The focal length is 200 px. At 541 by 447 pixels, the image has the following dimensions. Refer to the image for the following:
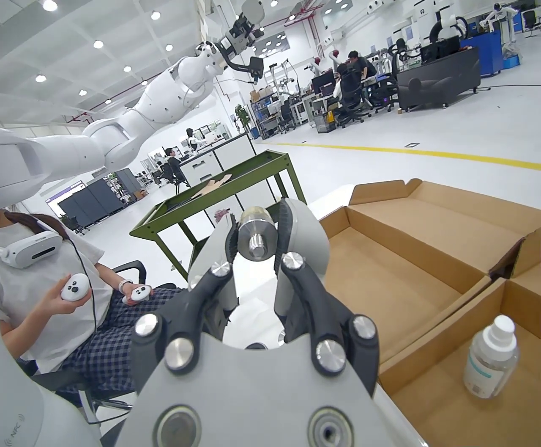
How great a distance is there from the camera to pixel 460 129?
1.880 m

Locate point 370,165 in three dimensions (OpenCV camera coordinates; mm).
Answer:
(1157, -508, 2137)

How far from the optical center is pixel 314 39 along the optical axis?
5.278 m

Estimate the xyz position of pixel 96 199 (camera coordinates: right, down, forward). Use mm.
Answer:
(-4005, -319, 4796)

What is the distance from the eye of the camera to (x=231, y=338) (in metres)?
0.388

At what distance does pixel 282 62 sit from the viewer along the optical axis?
5.410 meters

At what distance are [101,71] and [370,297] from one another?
22.705 feet

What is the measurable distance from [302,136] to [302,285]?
534.4 cm

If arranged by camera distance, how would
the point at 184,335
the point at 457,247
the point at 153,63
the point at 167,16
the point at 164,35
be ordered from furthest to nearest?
the point at 153,63 → the point at 164,35 → the point at 167,16 → the point at 457,247 → the point at 184,335

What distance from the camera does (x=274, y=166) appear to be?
0.819 metres

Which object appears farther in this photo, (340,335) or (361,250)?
(361,250)

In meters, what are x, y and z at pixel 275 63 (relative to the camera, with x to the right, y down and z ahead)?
(0.355, -4.072, 5.391)

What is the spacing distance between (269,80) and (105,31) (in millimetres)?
3746

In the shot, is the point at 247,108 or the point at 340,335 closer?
the point at 340,335

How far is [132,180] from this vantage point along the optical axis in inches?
208.55

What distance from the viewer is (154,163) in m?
5.594

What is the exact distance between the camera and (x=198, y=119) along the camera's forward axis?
5.618m

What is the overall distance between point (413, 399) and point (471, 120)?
2927 mm

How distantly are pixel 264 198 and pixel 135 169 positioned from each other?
496.6cm

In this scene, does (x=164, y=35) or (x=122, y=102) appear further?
(x=122, y=102)

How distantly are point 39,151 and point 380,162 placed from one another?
2444 mm

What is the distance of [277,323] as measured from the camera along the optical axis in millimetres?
405

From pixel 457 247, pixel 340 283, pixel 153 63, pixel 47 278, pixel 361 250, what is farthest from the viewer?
pixel 153 63
